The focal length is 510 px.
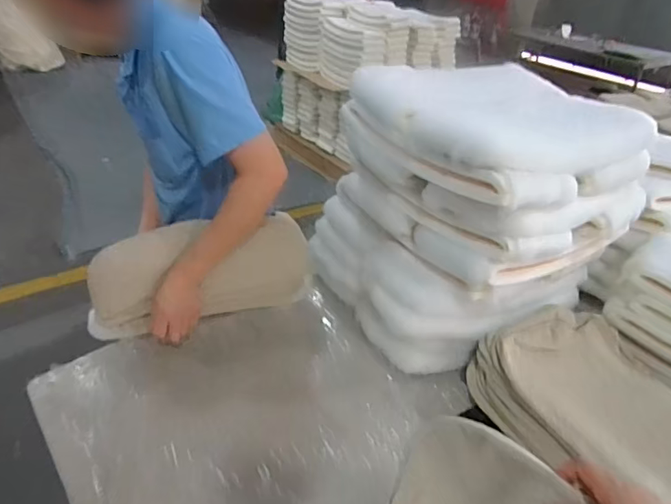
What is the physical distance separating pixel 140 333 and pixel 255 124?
0.50 m

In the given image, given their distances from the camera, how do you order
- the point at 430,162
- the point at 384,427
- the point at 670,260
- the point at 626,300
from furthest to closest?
the point at 670,260 → the point at 626,300 → the point at 384,427 → the point at 430,162

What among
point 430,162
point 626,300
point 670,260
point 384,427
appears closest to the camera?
point 430,162

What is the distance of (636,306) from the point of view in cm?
101.7

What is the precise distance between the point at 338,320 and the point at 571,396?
0.52m

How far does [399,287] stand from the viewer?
37.83 inches

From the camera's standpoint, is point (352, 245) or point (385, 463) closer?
point (385, 463)

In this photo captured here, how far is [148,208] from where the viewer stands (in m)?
1.19

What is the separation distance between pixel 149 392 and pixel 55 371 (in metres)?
0.22

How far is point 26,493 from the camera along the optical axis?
157.7 cm

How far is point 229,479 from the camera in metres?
0.84

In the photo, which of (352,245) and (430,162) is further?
(352,245)

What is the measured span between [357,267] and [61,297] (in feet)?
5.98

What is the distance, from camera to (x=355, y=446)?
907mm

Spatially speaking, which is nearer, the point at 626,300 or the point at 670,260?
the point at 626,300

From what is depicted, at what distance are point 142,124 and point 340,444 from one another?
2.393ft

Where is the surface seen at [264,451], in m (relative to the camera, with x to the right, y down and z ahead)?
(-0.126, 0.351, 0.901)

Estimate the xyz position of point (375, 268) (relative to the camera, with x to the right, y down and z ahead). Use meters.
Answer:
(0.080, 0.033, 1.022)

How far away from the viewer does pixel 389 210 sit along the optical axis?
1.05 metres

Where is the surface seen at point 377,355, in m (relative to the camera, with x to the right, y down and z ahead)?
(0.092, 0.225, 1.112)

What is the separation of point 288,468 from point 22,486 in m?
1.21

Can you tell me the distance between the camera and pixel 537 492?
20.15 inches

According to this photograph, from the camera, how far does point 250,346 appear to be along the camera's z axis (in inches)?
43.37
